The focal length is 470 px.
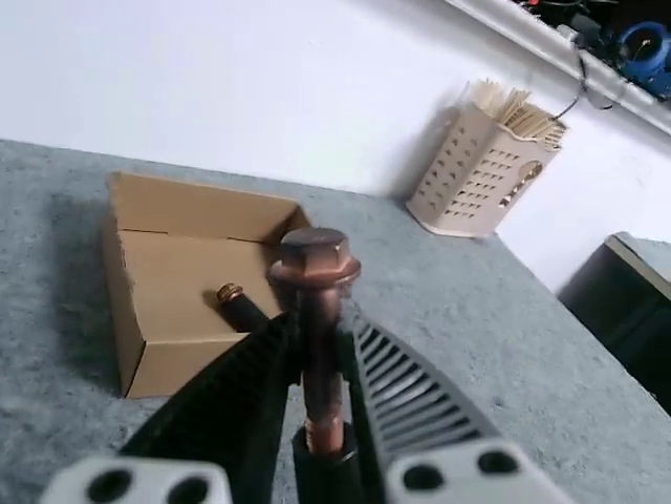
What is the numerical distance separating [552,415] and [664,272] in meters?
0.802

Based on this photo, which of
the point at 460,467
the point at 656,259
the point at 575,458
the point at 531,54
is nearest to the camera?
the point at 460,467

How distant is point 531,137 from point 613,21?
341 mm

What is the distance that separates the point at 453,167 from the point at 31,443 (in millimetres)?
506

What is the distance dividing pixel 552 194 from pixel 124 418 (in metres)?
0.762

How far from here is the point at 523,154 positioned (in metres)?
0.580

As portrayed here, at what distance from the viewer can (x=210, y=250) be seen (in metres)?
0.386

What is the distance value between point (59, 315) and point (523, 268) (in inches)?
22.77

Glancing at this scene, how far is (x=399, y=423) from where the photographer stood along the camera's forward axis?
0.086 meters

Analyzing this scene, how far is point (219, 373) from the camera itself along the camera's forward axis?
104 millimetres

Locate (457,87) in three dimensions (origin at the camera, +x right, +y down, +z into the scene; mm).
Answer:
(146, -196, 568)

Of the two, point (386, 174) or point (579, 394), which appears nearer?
point (579, 394)

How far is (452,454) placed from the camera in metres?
0.075

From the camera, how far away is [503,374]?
44.4cm

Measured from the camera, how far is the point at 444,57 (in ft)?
1.734

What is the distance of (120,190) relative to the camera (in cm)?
33.5

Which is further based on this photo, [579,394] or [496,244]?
[496,244]

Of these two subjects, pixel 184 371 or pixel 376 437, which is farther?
pixel 184 371

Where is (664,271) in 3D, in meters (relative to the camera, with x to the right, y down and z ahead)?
(0.716, 0.044, 1.031)

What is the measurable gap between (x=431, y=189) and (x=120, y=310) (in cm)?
43.7

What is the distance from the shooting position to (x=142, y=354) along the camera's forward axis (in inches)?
9.40

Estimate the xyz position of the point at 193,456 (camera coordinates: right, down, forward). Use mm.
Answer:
(-25, 35, 82)

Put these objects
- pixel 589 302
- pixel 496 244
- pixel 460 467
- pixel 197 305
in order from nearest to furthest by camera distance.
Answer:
pixel 460 467
pixel 197 305
pixel 496 244
pixel 589 302
